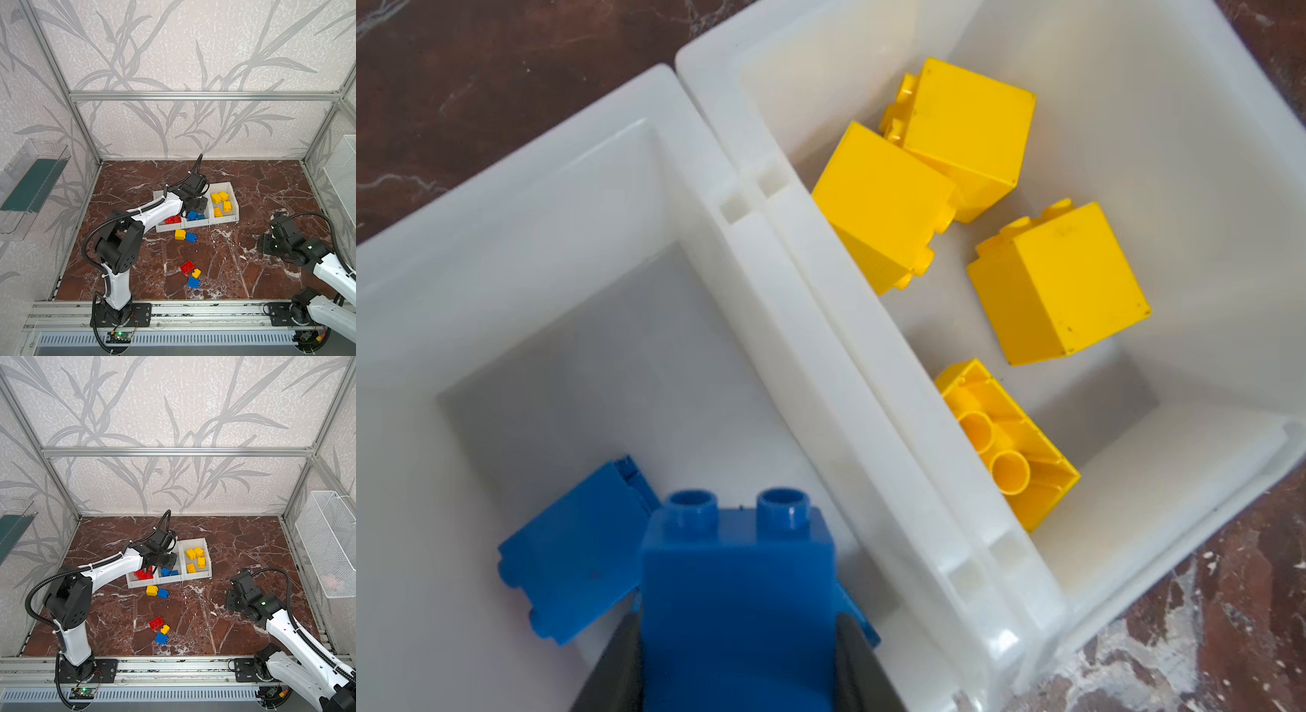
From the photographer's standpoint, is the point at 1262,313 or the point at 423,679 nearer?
the point at 423,679

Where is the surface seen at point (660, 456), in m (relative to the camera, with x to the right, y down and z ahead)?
(-0.061, 0.033, 0.172)

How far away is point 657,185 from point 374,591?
0.11 meters

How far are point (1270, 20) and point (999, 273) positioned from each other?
0.18 m

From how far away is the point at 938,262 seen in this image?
0.20m

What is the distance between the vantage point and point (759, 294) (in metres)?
0.11

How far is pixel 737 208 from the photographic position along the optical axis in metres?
0.11

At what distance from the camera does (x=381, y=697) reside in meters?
0.09

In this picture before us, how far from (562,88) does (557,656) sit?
187 mm

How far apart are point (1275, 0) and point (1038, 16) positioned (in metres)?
0.16

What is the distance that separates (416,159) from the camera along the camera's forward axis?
0.17m

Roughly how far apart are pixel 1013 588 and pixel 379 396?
0.17 metres

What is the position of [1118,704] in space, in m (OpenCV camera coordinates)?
(0.098, 0.115, 0.202)

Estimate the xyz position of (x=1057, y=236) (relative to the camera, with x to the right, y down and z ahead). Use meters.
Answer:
(0.069, -0.036, 0.177)

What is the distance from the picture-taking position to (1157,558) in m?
0.17

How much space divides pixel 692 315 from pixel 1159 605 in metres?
0.20

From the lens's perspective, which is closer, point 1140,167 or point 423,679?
point 423,679

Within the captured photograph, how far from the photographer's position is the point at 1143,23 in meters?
0.15

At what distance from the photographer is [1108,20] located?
151mm

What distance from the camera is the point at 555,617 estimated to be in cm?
13.2

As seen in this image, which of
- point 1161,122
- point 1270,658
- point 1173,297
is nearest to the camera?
point 1161,122

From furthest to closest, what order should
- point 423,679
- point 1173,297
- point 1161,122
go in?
point 1173,297
point 1161,122
point 423,679

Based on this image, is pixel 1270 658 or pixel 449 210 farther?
pixel 1270 658
